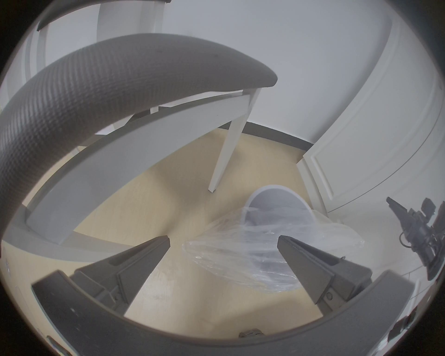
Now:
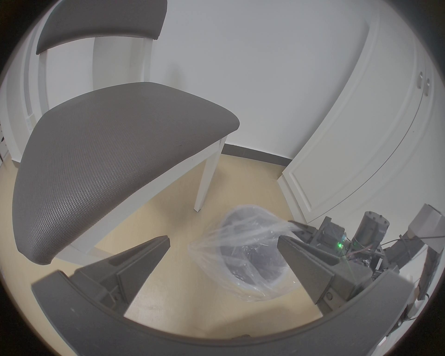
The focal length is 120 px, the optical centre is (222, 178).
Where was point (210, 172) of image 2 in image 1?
[232, 144]
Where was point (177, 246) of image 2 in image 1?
[188, 231]
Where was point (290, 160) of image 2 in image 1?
[311, 144]
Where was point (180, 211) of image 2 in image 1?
[193, 191]
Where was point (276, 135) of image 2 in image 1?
[299, 116]
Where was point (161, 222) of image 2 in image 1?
[172, 202]
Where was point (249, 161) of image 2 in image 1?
[267, 142]
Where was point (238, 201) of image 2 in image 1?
[256, 183]
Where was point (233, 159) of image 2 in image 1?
[251, 139]
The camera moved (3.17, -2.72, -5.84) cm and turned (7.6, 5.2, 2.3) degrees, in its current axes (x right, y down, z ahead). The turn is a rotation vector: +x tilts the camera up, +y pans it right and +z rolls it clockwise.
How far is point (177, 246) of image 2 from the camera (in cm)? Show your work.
In image 1: (188, 231)
Lens distortion: too large to triangulate
Depth: about 41.1 cm
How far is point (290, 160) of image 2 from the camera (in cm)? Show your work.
In image 1: (311, 144)
Lens distortion: too large to triangulate
Depth: about 102.0 cm
